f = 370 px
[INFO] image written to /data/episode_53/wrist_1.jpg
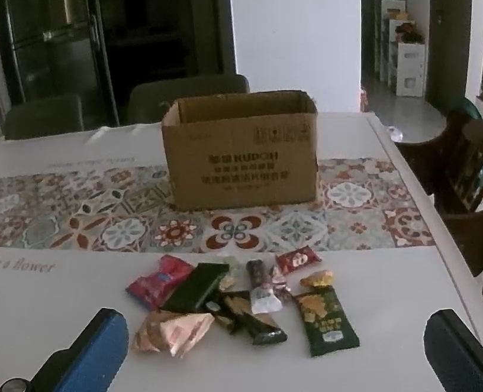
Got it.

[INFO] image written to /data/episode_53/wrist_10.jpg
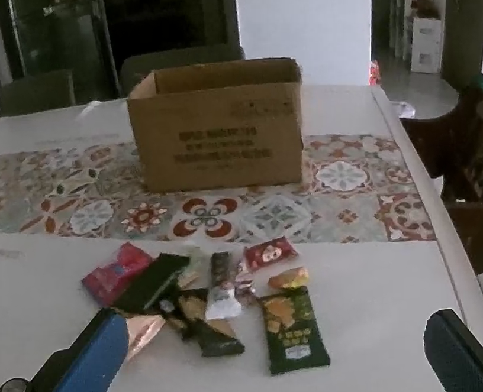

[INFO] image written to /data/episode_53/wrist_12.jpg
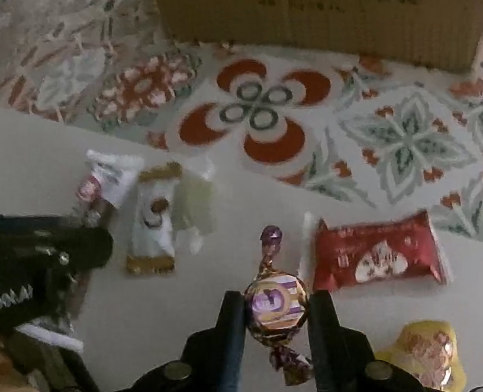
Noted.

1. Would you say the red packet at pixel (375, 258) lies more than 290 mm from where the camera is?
no
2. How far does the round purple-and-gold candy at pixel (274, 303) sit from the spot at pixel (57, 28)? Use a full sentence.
The distance of the spot at pixel (57, 28) from the round purple-and-gold candy at pixel (274, 303) is about 410 mm.
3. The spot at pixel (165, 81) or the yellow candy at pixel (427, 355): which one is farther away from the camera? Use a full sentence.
Between the spot at pixel (165, 81) and the yellow candy at pixel (427, 355), the object deeper in the scene is the spot at pixel (165, 81).
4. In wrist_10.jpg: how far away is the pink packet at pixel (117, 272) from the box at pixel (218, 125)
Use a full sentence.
The direct distance between the box at pixel (218, 125) and the pink packet at pixel (117, 272) works out to 219 mm.
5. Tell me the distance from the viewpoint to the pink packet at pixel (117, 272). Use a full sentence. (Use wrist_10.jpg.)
The distance between the lens and the pink packet at pixel (117, 272) is 375 mm.
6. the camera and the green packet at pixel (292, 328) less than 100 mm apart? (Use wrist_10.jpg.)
no
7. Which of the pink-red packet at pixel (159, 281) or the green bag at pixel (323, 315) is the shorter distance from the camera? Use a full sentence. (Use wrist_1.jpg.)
Between the green bag at pixel (323, 315) and the pink-red packet at pixel (159, 281), the nearer to the camera turns out to be the green bag.
